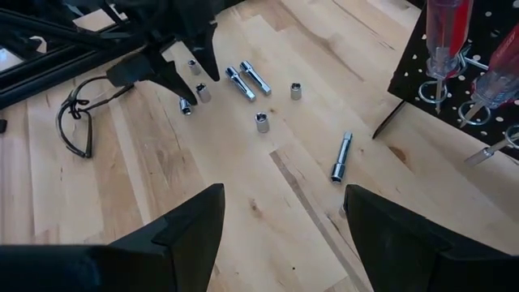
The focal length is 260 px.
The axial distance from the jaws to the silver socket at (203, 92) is 300 mm.
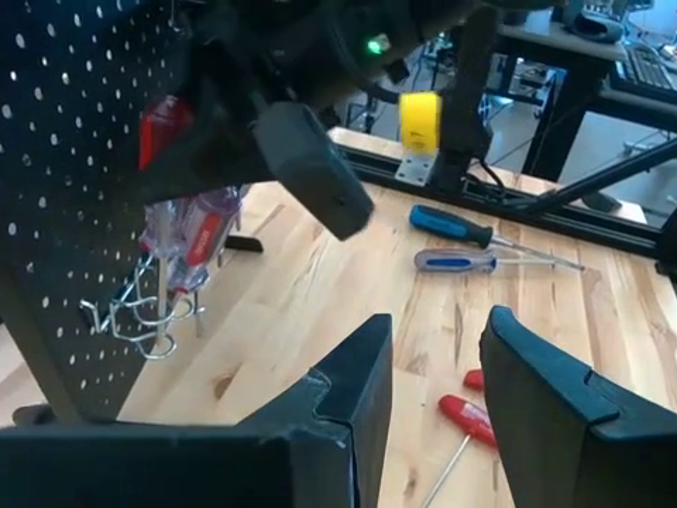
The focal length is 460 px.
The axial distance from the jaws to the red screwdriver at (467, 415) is 248 mm.
